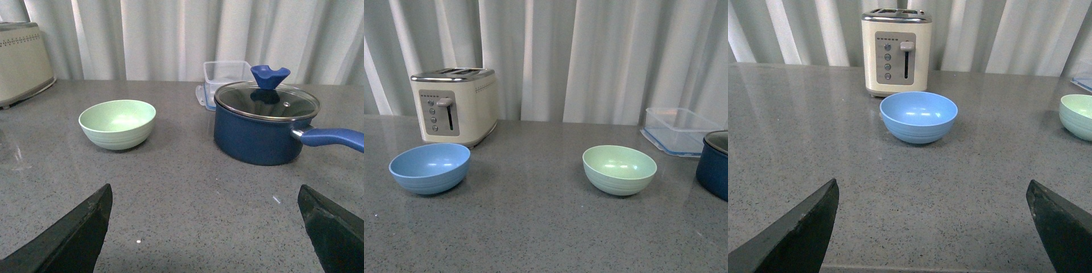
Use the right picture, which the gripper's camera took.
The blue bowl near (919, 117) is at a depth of 17.7in.
